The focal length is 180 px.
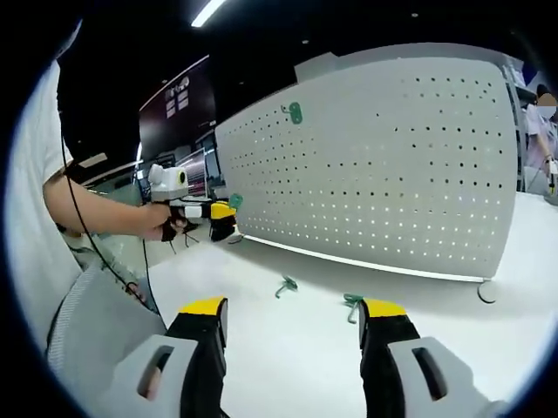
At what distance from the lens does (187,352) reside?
46mm

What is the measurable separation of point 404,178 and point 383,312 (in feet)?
0.785

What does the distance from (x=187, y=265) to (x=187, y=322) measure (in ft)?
1.616

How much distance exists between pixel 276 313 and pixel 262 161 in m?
0.330

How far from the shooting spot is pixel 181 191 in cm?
32.6

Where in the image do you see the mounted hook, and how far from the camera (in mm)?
(293, 112), 322 mm

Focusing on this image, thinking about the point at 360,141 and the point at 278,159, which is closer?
the point at 360,141

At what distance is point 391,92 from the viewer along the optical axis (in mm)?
200

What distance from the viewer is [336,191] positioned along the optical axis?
13.00 inches

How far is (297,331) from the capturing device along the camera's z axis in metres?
0.232

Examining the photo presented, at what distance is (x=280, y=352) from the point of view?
0.658 feet

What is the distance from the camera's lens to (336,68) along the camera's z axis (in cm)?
211.6

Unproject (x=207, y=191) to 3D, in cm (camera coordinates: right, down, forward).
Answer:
(-36.9, -10.4, 75.8)

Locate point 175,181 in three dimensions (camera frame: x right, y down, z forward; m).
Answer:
(-0.220, -0.063, 0.302)

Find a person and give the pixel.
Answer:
[545, 113]

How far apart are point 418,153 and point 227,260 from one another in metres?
0.498

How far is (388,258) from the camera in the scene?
0.306 meters

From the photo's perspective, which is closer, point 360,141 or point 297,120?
point 360,141

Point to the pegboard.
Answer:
(384, 165)

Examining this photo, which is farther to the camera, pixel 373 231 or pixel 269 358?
pixel 373 231
